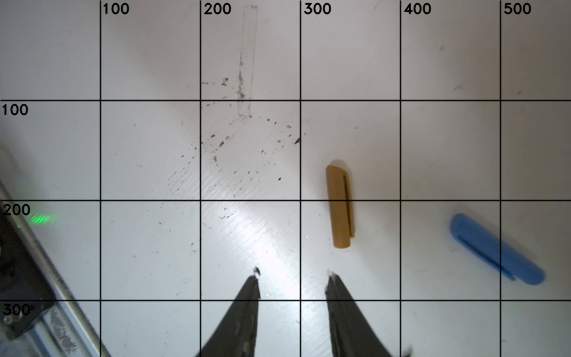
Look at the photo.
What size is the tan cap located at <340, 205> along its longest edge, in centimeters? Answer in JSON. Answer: {"answer_cm": 5.9}
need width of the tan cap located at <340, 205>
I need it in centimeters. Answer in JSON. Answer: {"answer_cm": 1.8}
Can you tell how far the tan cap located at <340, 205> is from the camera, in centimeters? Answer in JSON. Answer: {"answer_cm": 15.2}
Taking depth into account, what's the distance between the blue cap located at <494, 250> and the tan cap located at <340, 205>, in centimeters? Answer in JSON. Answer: {"answer_cm": 10.3}
